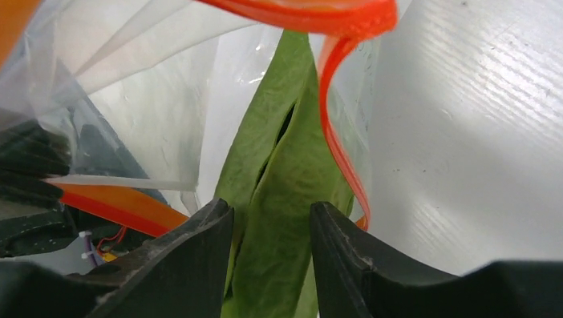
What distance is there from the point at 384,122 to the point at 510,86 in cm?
7.7

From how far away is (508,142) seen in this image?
21.0 cm

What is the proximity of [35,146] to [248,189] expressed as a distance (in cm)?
8.3

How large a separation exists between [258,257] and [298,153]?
0.145 ft

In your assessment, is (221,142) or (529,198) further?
(221,142)

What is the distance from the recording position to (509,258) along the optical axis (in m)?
0.213

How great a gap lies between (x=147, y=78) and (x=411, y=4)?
269 mm

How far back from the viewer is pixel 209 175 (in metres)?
0.338

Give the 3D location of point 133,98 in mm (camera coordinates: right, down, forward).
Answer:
(-164, -66, 379)

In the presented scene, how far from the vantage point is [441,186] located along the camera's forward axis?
23.1cm

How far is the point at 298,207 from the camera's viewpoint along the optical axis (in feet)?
0.455

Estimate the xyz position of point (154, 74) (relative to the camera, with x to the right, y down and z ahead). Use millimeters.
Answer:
(-134, -89, 363)

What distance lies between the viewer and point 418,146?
0.776 ft

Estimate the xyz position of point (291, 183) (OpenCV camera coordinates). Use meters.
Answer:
(0.004, 0.010, 0.139)

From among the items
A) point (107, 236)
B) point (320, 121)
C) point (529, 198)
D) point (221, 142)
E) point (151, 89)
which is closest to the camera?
point (320, 121)

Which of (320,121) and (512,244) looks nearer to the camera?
(320,121)

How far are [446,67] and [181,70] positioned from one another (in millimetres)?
240

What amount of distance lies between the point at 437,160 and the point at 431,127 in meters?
0.022

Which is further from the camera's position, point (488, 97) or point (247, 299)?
point (488, 97)

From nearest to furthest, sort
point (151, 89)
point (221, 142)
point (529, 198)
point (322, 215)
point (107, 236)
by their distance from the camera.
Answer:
point (322, 215) → point (529, 198) → point (221, 142) → point (151, 89) → point (107, 236)

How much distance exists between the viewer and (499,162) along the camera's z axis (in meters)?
0.213

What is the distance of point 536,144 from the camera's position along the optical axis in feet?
0.665

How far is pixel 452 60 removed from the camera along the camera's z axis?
22.2cm
